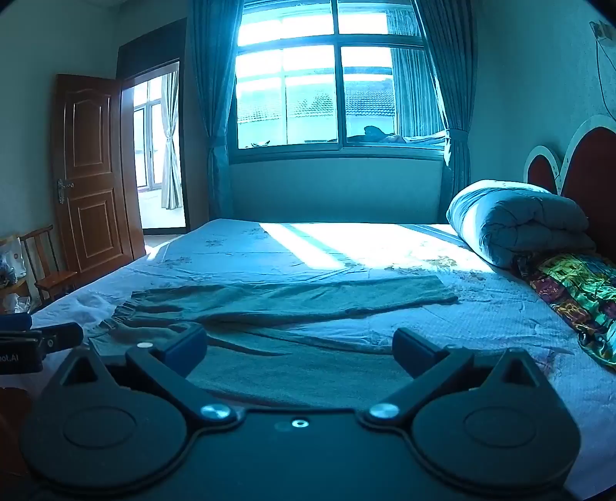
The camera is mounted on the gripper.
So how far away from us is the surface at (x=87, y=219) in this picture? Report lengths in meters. The depth is 1.900 m.
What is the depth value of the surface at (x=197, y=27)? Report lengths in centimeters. About 155.9 cm from the camera.
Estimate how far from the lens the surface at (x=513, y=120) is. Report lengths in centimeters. That's 128.6 cm.
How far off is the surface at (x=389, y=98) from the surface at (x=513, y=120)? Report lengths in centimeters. Best guess: 113.5 cm.
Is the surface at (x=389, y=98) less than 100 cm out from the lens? no
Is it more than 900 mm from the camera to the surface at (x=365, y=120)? yes
